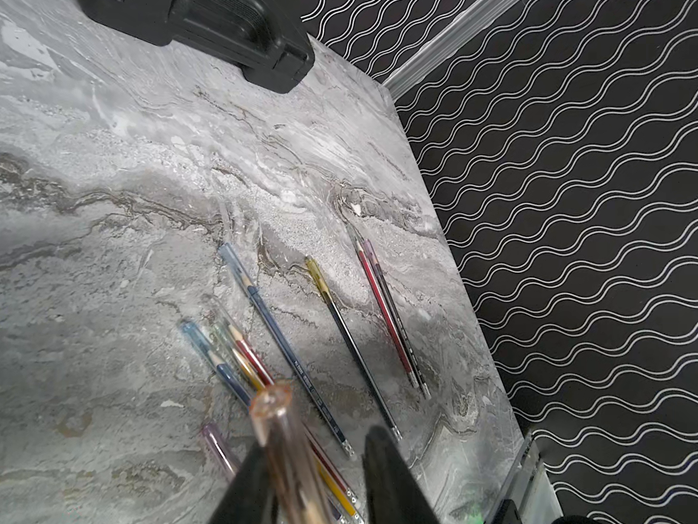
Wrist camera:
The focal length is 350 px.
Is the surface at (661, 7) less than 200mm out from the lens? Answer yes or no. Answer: no
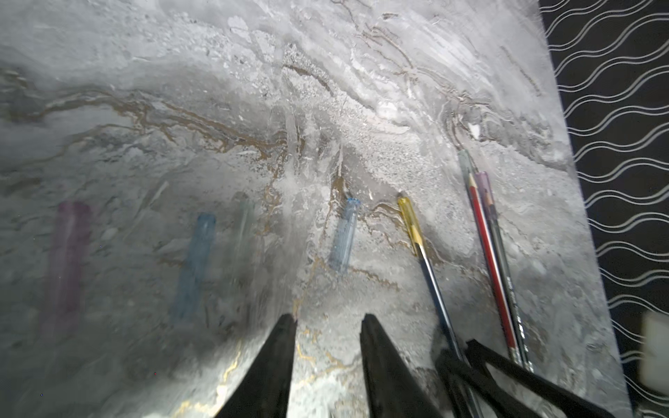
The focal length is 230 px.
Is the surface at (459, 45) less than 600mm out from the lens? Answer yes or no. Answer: yes
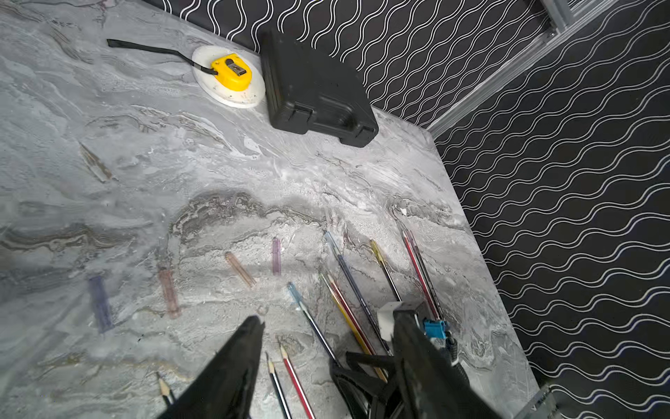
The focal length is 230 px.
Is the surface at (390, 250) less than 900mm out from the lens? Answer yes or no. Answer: yes
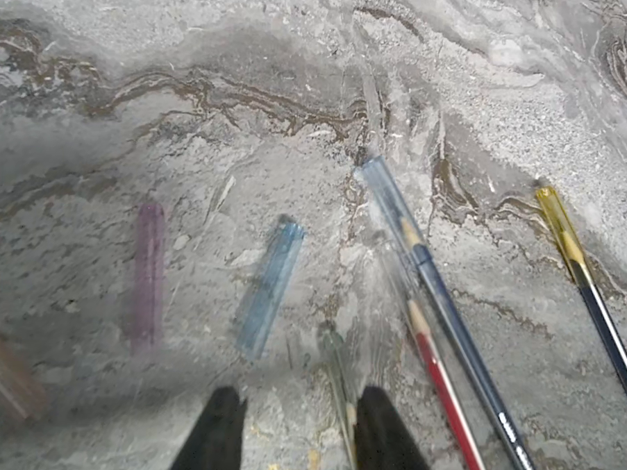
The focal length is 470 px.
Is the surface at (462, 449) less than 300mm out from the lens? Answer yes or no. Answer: yes
